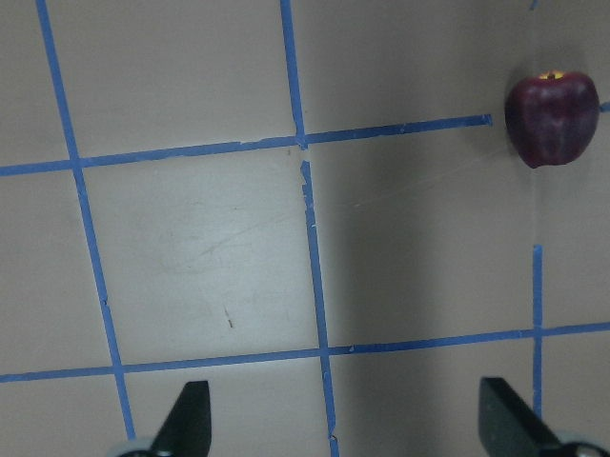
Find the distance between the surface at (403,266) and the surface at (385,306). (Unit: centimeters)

~5 cm

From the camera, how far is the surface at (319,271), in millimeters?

~484 mm

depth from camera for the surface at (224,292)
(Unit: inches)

~19 in

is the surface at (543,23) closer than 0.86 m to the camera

yes

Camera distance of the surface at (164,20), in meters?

~0.43 m

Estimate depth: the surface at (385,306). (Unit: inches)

~19 in

